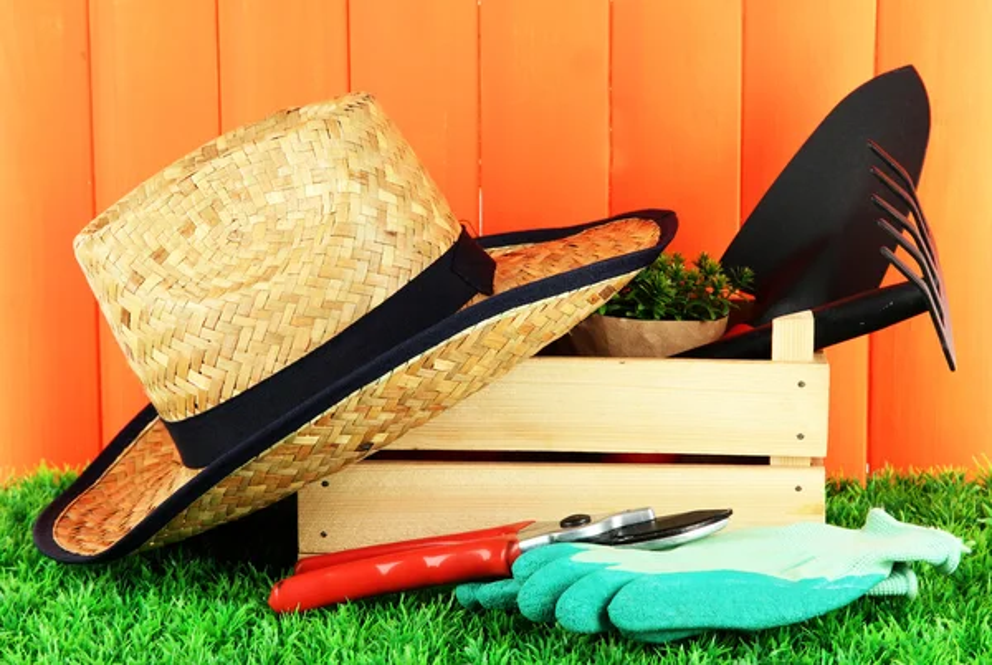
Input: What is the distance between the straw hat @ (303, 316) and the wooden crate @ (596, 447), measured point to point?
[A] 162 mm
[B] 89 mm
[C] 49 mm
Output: [A]
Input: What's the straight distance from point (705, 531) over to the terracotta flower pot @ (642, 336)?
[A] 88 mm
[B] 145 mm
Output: [B]
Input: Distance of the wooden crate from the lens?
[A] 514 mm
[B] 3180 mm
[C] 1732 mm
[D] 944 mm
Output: [D]
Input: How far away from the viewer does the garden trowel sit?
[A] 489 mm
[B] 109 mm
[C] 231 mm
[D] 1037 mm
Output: [D]
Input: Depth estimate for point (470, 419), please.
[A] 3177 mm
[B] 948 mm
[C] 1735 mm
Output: [B]
